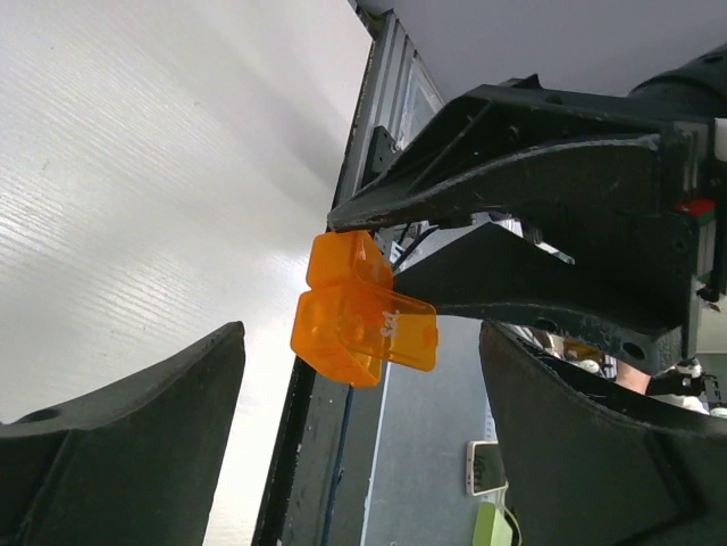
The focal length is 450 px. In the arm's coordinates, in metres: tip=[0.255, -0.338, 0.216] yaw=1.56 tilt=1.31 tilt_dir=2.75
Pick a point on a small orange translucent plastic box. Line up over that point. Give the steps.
Small orange translucent plastic box: pixel (354, 327)
Going straight down, the gripper lands at: (323, 332)
Gap right in the image: about 0.012 m
Gap up in the image: about 0.002 m
Image right, in the arm's axes = (cos(yaw), sin(yaw)) = (cos(1.56), sin(1.56)) = (0.011, 1.000)
Image up, in the arm's axes = (-sin(yaw), cos(yaw)) = (-1.000, 0.011)
Move = gap right * image right + gap up * image up = 0.012 * (0.011, 1.000) + 0.002 * (-1.000, 0.011) = (-0.002, 0.012) m
Target = tip + move = (0.255, -0.338) + (-0.002, 0.012) = (0.253, -0.326) m
Length of the move = sqrt((-0.002)^2 + 0.012^2) = 0.012 m
Already lined up (within 0.02 m)? 0.012 < 0.02, so yes
